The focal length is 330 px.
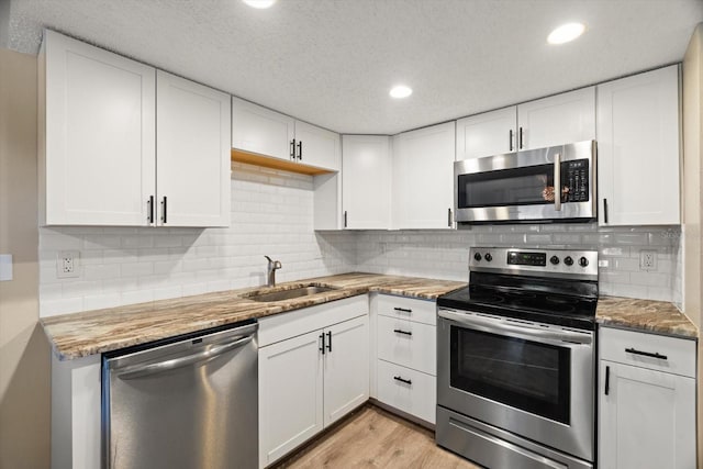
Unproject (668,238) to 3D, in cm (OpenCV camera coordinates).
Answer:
(192, 3, 198)

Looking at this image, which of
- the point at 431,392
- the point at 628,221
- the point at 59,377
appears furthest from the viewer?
the point at 431,392

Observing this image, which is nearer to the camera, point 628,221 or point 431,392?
point 628,221

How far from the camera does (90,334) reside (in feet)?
4.44

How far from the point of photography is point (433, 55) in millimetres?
1660

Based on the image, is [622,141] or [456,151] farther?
[456,151]

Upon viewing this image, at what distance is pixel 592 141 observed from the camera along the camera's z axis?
195cm

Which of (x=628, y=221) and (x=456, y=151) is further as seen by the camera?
(x=456, y=151)

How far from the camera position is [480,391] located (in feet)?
6.50

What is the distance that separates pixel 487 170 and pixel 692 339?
1406 millimetres

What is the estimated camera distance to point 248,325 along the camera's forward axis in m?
1.72

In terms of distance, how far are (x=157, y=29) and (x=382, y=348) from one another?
2.35 m

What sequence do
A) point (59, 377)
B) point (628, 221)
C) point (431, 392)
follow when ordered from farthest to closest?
point (431, 392) > point (628, 221) > point (59, 377)

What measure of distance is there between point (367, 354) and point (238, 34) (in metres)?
2.22

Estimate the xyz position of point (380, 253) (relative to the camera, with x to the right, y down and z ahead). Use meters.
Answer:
(0.30, 0.19, 3.39)

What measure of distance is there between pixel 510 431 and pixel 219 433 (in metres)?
1.59

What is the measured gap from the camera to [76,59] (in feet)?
4.96

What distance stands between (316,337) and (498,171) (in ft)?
5.56

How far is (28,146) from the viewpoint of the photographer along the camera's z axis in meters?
1.65

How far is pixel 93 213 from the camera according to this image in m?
1.57

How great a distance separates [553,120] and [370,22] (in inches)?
56.4

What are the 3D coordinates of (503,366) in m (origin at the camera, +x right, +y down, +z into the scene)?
(0.89, 0.77, 1.91)

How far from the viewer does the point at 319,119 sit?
2.58m
